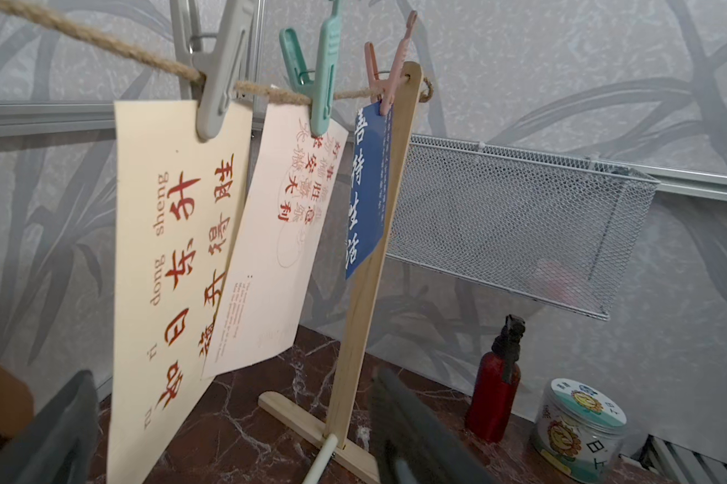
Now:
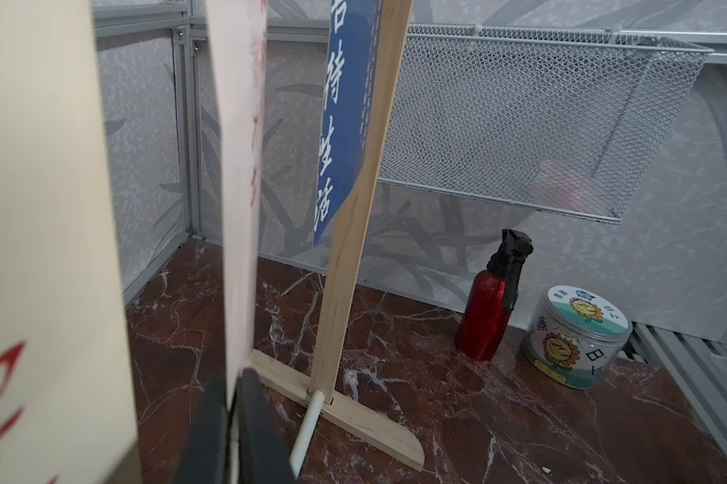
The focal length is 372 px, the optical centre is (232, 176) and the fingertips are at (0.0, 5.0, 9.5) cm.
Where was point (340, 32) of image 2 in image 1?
[360, 144]
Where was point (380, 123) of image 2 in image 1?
[391, 204]
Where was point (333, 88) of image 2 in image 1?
[357, 175]
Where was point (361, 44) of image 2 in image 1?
[376, 150]
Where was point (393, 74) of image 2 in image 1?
[400, 170]
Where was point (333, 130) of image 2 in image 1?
[358, 201]
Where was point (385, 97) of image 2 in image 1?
[394, 185]
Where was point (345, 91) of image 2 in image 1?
[366, 177]
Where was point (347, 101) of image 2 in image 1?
[368, 184]
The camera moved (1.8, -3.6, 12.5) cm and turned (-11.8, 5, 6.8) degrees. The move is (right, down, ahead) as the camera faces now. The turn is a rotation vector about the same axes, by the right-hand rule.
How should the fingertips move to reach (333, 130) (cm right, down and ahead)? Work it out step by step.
Same point in image 1: (358, 201)
Lens distortion: small, but non-square pixels can throw off triangulation
Depth by eye: about 20.7 cm
Right of the camera: about 5.6 cm
Down from the camera: about -2.4 cm
From the fingertips = (right, down, depth) - fingertips = (5.6, -2.4, 20.7) - (0.0, 5.0, 9.5) = (5.6, -7.4, 11.2) cm
Between the fingers? no
